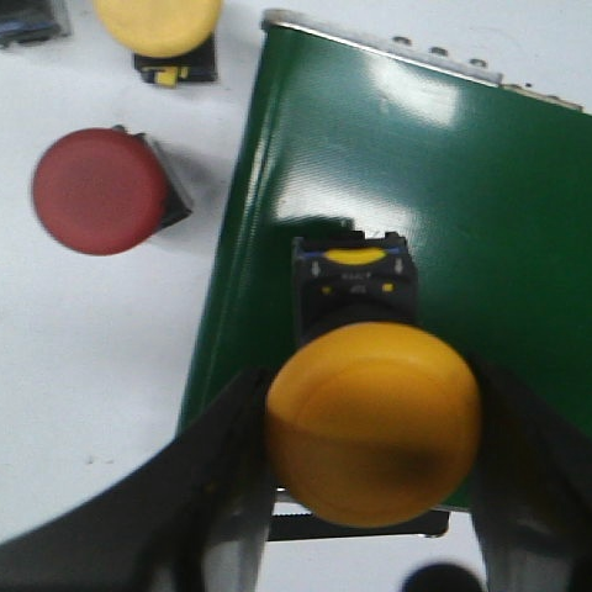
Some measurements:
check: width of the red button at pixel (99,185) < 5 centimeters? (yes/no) yes
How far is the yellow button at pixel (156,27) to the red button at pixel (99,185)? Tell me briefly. 5.1 centimeters or so.
